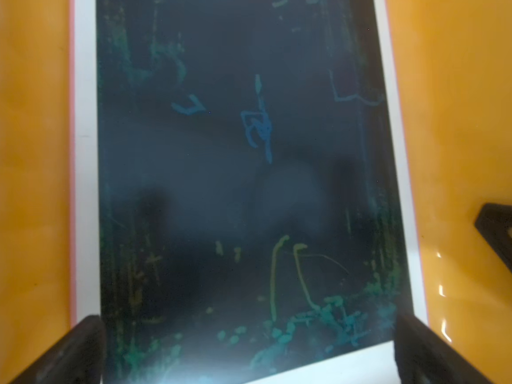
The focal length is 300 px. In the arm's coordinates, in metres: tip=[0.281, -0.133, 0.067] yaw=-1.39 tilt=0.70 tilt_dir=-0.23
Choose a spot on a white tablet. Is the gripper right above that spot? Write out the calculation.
White tablet: at (248, 261)
Spot straight below the gripper: (218, 293)
Offset right in the image ~ 0.015 m
Offset up in the image ~ 0.012 m
Image right, in the arm's axes = (cos(yaw), sin(yaw)) = (cos(-1.39), sin(-1.39)) = (0.180, -0.984)
Image up, in the arm's axes = (-sin(yaw), cos(yaw)) = (0.984, 0.180)
Move = offset right * image right + offset up * image up = 0.015 * (0.180, -0.984) + 0.012 * (0.984, 0.180) = (0.015, -0.013) m
Target = tip + move = (0.281, -0.133) + (0.015, -0.013) = (0.296, -0.146) m
Length of the move = sqrt(0.015**2 + (-0.013)**2) = 0.01985 m
Lined up (within 0.02 m)? 0.01985 < 0.02, so yes
